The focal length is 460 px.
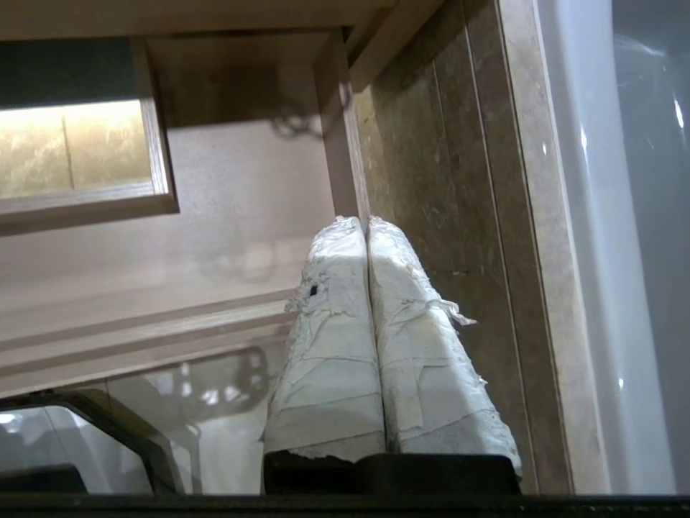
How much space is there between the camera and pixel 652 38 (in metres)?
0.96

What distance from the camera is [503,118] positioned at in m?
0.53

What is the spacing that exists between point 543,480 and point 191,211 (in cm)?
61.0

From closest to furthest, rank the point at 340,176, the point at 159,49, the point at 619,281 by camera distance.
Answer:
the point at 619,281
the point at 159,49
the point at 340,176

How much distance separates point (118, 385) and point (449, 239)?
706mm

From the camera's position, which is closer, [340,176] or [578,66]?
[578,66]

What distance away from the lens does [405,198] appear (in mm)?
800

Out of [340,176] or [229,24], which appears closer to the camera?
[229,24]

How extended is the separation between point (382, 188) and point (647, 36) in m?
0.64

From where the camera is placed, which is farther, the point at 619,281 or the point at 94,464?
the point at 94,464

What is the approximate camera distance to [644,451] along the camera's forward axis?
0.51 metres

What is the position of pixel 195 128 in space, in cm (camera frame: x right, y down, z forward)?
(-23.5, -20.5, 71.5)

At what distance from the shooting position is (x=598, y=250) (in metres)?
0.50

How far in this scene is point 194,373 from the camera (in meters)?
0.95

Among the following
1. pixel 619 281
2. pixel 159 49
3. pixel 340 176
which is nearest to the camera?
pixel 619 281

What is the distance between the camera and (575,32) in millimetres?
507

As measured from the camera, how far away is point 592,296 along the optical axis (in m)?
0.51

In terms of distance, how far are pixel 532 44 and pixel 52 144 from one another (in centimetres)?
86.7

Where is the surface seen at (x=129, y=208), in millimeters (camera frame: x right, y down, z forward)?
(-324, -75, 677)

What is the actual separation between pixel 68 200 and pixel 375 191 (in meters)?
0.54

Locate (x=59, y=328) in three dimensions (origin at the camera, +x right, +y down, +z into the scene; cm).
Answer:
(-41.8, 10.1, 65.1)

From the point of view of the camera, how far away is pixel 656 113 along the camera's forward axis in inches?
38.42

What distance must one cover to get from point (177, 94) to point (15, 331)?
0.42 m
